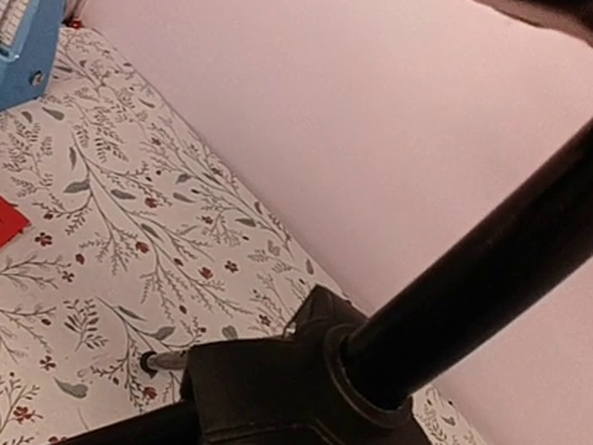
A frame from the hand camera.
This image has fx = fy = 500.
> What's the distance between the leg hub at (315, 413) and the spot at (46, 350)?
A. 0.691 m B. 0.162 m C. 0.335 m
C
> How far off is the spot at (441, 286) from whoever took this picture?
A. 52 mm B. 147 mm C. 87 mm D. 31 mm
C
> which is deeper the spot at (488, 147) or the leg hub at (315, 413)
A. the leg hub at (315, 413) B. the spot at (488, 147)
B
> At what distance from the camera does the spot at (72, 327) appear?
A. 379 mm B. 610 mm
A
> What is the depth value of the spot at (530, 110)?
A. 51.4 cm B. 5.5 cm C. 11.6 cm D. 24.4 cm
A
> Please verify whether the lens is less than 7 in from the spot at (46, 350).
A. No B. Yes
A
